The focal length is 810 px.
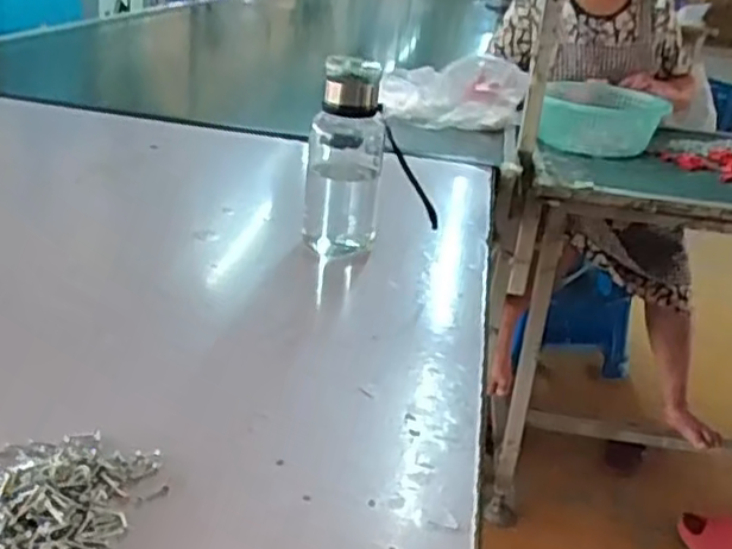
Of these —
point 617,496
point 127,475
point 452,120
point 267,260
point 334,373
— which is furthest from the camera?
point 617,496

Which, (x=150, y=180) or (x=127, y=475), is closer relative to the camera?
(x=127, y=475)

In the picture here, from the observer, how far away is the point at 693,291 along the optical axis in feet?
6.624

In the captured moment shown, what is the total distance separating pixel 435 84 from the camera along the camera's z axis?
165.8 centimetres

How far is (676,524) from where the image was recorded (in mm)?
1843

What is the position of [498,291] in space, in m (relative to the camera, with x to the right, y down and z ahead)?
(0.267, 0.035, 1.630)

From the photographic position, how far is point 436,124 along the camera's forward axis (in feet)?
5.583

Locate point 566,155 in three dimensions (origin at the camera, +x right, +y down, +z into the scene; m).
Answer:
(0.403, -0.241, 1.631)

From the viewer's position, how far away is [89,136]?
151.9 centimetres

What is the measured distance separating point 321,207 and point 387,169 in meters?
0.093

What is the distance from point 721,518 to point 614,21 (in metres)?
1.268

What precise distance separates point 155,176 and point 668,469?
4.523 feet

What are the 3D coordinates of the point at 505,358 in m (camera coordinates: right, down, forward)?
(0.354, 0.213, 2.051)

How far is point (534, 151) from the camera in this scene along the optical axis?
1618mm

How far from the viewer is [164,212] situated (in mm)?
1587

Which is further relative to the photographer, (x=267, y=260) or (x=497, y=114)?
(x=497, y=114)

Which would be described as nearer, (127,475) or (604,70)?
(127,475)

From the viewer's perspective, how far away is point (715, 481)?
1.921 metres

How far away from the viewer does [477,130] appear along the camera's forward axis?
175.0 centimetres

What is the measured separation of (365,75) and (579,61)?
135.4cm

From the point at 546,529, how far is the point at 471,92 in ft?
3.119

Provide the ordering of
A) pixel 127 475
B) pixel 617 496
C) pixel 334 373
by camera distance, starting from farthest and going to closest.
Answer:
pixel 617 496 > pixel 334 373 > pixel 127 475

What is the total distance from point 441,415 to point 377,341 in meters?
0.134
